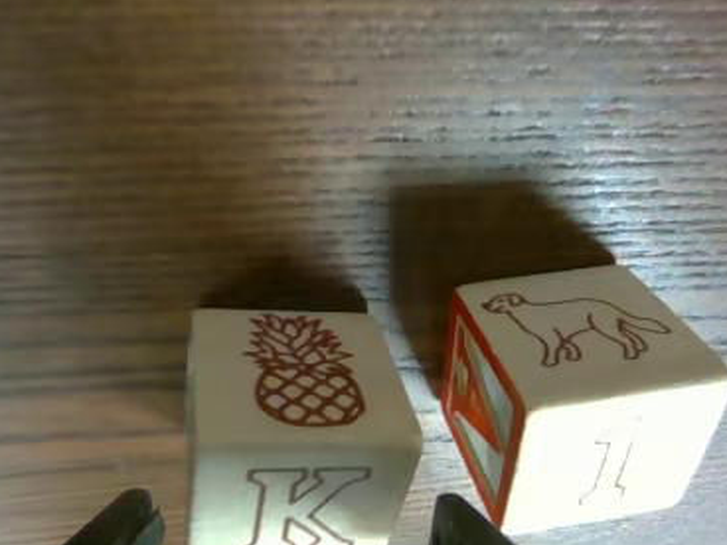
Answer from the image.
the dog block located at (591,401) / the surface at (87,516) distance: 3.8 inches
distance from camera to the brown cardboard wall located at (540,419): not in this picture
